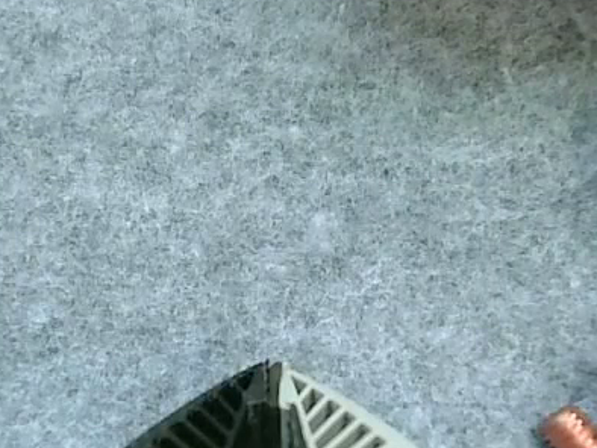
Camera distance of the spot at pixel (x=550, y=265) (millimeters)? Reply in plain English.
From where the picture was taken, the spot at pixel (x=550, y=265) is about 132 millimeters away.
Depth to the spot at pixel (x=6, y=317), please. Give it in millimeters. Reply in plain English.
In this image, the depth of the spot at pixel (x=6, y=317) is roughly 138 millimeters.
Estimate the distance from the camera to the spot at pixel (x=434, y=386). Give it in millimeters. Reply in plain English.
The estimated depth of the spot at pixel (x=434, y=386) from the camera is 129 millimeters.
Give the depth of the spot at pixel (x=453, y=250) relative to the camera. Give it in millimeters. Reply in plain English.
The distance between the lens and the spot at pixel (x=453, y=250) is 134 millimeters.
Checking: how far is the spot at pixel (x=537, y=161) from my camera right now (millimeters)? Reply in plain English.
The depth of the spot at pixel (x=537, y=161) is 136 millimeters.
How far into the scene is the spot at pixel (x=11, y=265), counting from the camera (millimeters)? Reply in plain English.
The spot at pixel (x=11, y=265) appears at a camera distance of 140 millimeters.
